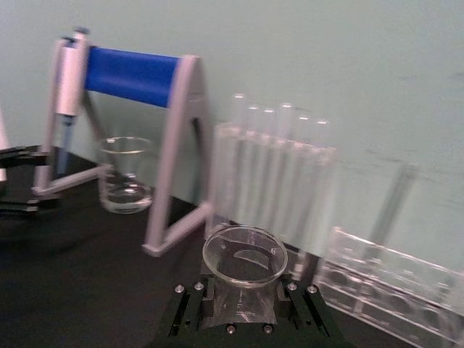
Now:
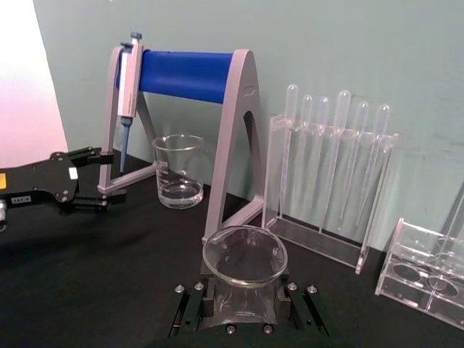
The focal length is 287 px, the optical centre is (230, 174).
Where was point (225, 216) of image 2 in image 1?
[171, 221]
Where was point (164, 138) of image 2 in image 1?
[109, 140]
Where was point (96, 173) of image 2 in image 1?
[30, 174]
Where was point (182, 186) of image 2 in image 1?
[128, 190]
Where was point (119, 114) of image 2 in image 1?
[61, 111]
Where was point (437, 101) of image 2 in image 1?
[368, 119]
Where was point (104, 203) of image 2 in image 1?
[34, 208]
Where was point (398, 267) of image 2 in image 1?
[332, 273]
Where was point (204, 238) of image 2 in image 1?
[145, 245]
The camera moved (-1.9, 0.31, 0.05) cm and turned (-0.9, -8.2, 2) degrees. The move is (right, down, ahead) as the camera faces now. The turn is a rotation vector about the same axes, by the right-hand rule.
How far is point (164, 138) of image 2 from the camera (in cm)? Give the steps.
Same point in image 1: (109, 140)
Lens distortion: small
Without the rotation = (109, 140) rotated by (0.9, 8.2, -2) degrees = (154, 141)
Parallax in x = 154 - 164 = -10 px
Pixels from centre = 154 - 230 = -76 px
Depth = (focal length · move right - pixels from centre · move ahead) / parallax = (287 · (-1.9) - (-76) · 0.05) / (-10) = (-545.3 - (-3.8)) / (-10) = -541.5 / (-10) = 54.1 cm
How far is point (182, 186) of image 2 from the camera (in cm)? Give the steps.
Same point in image 1: (128, 190)
Lens distortion: small
Without the rotation = (128, 190) rotated by (0.9, 8.2, -2) degrees = (173, 188)
Parallax in x = 173 - 182 = -9 px, too small to triangulate
Estimated depth ≈ 51.6 cm
